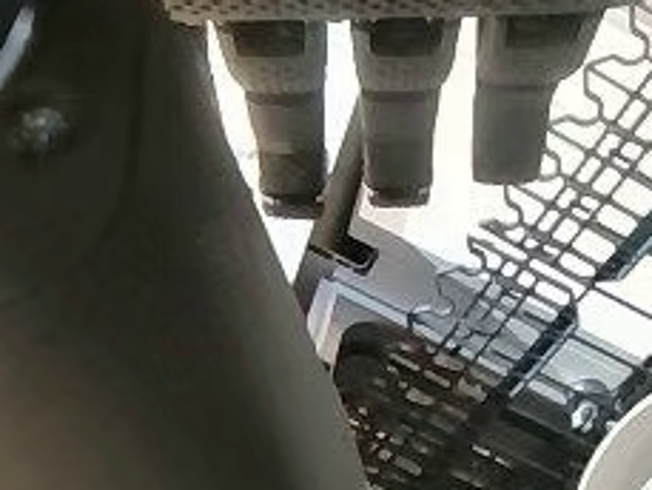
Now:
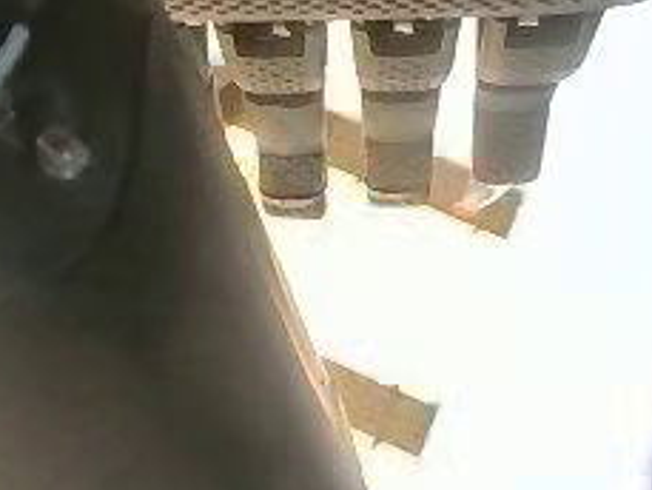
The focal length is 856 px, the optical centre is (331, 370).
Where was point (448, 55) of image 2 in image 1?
on the gripper
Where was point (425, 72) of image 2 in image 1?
on the gripper
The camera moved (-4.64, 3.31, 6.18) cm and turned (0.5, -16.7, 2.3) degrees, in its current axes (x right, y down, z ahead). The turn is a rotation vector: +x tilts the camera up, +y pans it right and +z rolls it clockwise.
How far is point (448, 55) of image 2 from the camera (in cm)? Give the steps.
In image 1: it moves with the camera, so can't triangulate
Depth ≈ 14.2 cm
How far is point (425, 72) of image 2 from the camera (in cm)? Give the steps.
In image 1: it moves with the camera, so can't triangulate
Depth ≈ 14.4 cm
